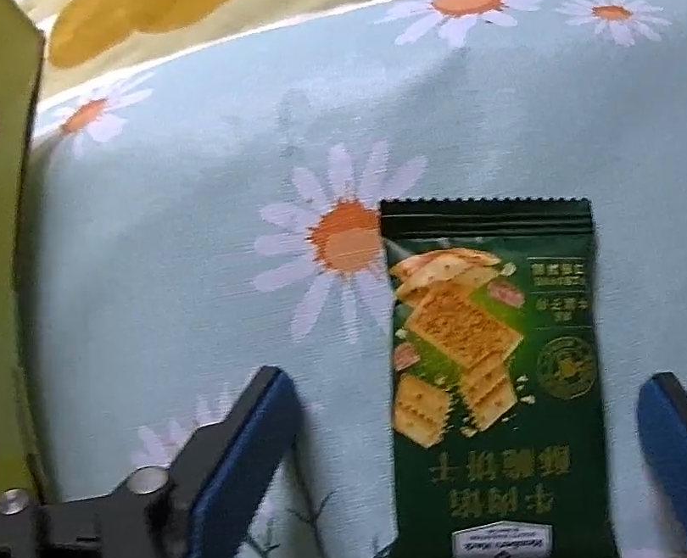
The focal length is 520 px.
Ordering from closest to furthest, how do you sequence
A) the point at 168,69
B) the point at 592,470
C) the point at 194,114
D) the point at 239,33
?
the point at 592,470
the point at 194,114
the point at 168,69
the point at 239,33

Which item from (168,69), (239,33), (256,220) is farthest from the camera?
(239,33)

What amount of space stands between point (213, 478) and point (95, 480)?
0.07 metres

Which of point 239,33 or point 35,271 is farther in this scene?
point 239,33

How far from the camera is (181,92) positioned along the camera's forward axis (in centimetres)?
17.8

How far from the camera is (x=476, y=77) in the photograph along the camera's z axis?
14.9 cm

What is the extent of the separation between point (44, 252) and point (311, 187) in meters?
0.10

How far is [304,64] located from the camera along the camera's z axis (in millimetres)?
168

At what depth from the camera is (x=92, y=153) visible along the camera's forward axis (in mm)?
172

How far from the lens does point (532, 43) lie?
150mm

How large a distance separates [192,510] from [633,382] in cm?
10.5

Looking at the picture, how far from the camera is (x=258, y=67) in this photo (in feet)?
0.57

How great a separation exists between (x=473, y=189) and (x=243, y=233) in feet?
0.21

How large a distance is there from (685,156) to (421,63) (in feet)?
0.29

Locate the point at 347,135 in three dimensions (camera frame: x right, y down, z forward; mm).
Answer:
(0, -42, 150)

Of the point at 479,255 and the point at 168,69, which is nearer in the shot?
the point at 479,255

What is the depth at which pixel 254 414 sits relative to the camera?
103 millimetres

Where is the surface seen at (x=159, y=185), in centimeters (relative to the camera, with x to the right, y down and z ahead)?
(-6.0, -2.8, 15.8)

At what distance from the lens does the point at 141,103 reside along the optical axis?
0.595 feet

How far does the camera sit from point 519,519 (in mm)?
103

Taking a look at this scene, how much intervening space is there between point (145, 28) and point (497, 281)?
463 millimetres

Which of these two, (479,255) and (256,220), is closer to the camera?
(479,255)

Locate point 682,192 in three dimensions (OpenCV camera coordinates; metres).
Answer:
(0.095, -0.024, 0.125)
